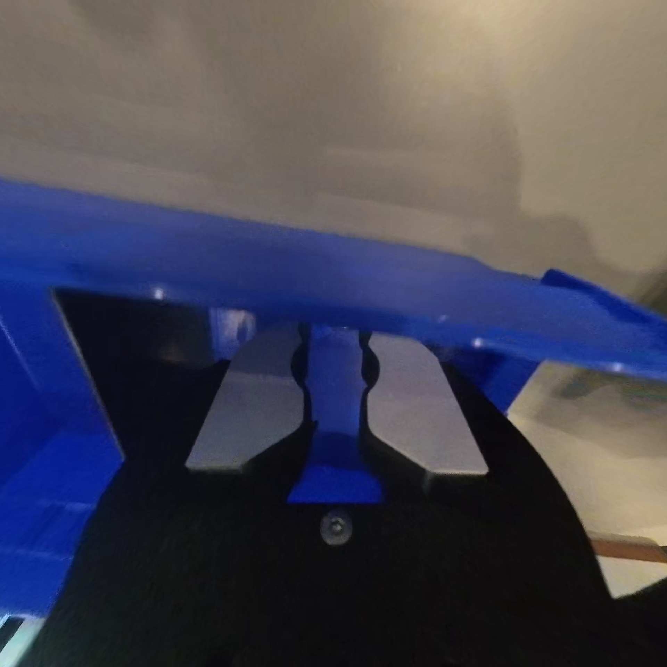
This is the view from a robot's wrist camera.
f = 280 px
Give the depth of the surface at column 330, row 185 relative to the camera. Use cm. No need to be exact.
It's roughly 12 cm from the lens.

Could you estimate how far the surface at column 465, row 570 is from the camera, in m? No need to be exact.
0.04 m from the camera.

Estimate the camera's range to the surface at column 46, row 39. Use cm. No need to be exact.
It's roughly 10 cm from the lens.

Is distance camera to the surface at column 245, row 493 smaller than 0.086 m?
Yes.

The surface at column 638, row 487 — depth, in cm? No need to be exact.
I'd say 23 cm.

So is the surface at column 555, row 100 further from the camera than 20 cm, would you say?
No.

